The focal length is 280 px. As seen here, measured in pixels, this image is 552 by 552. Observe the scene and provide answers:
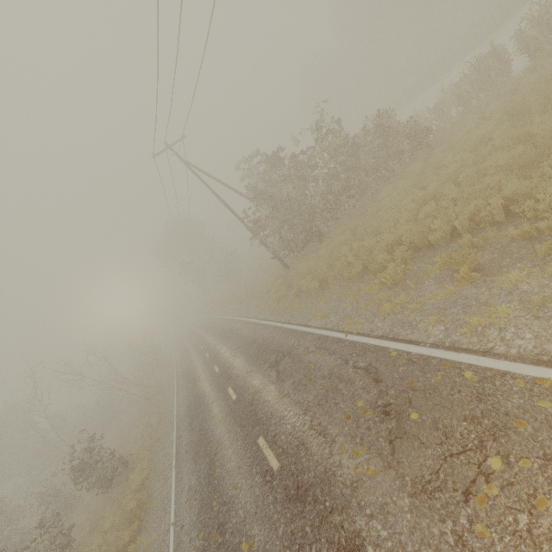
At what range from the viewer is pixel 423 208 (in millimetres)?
9016

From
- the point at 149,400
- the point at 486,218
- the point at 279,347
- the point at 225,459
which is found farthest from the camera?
the point at 149,400

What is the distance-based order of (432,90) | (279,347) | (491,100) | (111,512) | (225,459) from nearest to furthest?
(225,459), (279,347), (491,100), (111,512), (432,90)

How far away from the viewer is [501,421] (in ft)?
11.8

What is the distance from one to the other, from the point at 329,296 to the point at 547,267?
7.24m

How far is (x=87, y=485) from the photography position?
46.6ft

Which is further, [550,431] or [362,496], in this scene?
[362,496]

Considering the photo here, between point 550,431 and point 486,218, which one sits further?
point 486,218

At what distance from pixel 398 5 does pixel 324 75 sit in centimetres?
1965

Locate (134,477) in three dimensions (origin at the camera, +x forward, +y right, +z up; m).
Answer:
(14.05, -7.22, -10.26)

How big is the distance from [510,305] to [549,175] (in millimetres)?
3751

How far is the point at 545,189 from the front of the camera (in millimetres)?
5980

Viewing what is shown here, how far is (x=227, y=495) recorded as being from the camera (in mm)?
6965

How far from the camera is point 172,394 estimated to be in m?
22.5

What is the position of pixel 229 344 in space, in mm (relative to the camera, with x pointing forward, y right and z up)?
(17891, -2991, -4445)

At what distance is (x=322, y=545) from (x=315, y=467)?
122 cm

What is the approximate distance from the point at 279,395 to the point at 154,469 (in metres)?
9.61

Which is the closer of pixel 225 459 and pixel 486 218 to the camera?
pixel 486 218

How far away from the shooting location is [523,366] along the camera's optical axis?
3891mm

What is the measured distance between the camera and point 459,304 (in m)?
5.80

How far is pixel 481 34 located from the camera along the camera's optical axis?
24.1 metres
